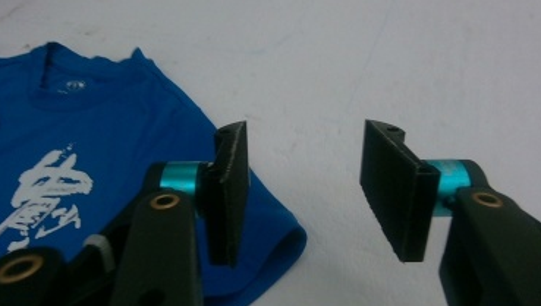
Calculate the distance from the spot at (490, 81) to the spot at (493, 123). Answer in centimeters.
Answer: ~3.6 cm.
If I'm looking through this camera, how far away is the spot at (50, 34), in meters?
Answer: ~0.364 m.
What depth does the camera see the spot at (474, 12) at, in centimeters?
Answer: ~24.1 cm.
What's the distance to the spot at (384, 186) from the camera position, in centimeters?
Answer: ~9.3 cm.
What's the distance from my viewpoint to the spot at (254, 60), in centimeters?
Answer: ~26.0 cm.
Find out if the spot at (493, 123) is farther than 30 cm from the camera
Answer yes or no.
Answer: No.
